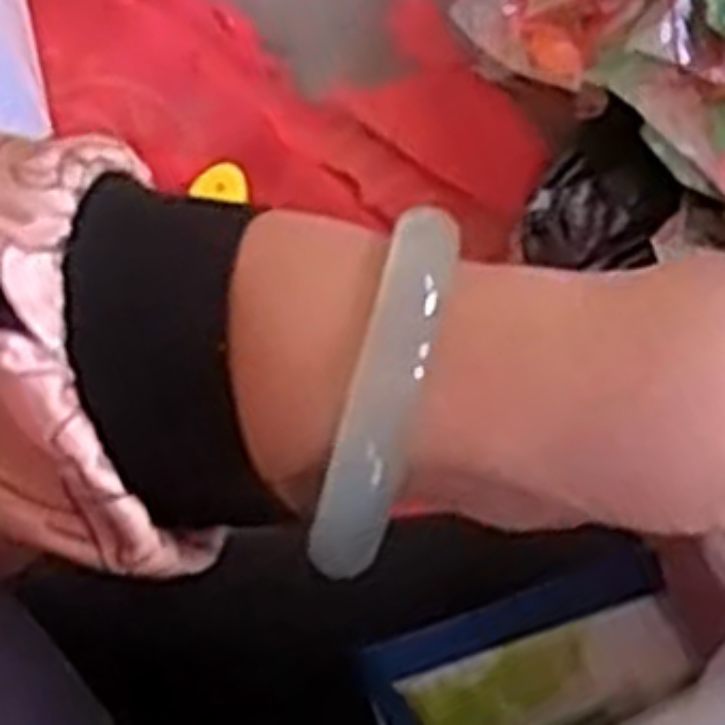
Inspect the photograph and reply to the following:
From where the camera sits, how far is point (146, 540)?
0.30m

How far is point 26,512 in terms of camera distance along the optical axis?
0.970ft

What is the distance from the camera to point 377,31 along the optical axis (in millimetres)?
884

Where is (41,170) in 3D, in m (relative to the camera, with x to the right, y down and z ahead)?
(-0.063, -0.038, 0.298)

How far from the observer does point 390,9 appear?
2.913 feet

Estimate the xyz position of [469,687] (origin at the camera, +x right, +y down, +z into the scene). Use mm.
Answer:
(25, 74, 356)

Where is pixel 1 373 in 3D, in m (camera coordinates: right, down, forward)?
(-0.065, 0.001, 0.281)

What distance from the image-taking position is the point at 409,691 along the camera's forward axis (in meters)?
0.36

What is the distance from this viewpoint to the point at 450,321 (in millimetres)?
293

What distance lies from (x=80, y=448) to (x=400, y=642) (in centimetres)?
11.0

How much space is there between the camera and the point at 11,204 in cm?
29.0

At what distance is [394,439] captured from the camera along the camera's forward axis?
0.29m

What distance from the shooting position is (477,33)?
869 millimetres

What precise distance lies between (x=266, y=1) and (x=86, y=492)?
0.67m
